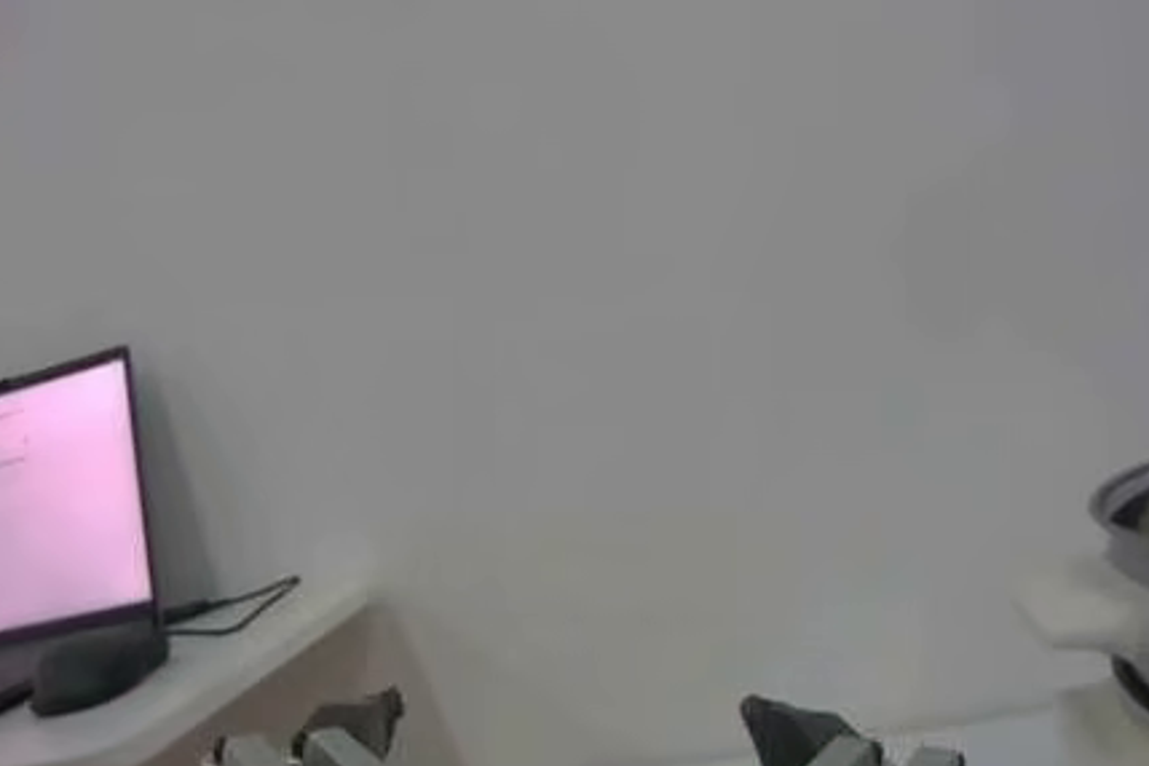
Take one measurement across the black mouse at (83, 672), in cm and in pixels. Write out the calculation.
Physical size ≈ 8.8 cm
Endpoints: (33, 686), (167, 650)
Size in the image = √((167 − 33)² + (686 − 650)²) = 139 px
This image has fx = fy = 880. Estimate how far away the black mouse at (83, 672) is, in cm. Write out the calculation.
Distance = focal length × physical size ÷ size in the image = 880 × 8.8 ÷ 139 = 55.7 cm
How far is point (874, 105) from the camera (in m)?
0.631
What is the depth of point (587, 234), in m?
0.690
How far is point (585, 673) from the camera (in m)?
0.745
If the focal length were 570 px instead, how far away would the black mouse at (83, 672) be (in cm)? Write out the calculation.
Distance = focal length × physical size ÷ size in the image = 570 × 8.8 ÷ 139 = 36.1 cm
